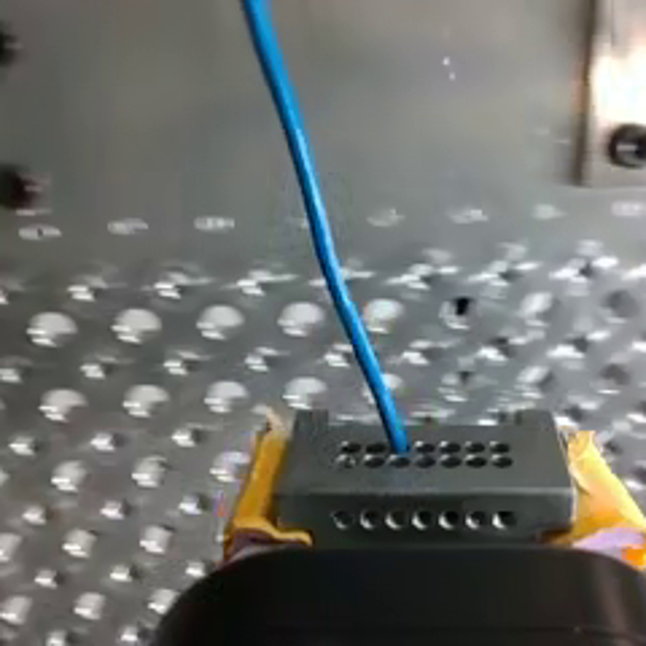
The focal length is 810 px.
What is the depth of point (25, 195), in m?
0.18
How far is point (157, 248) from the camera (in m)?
0.19
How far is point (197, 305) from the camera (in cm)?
19.8
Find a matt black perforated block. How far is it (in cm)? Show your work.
Location: (480, 485)
Edges: (281, 477), (569, 477)
Span in pixels = 569 - 281 = 288 px
True span ≈ 3.9 cm
Depth = focal length * true span / span in pixels = 810 * 3.9 / 288 = 11.0 cm
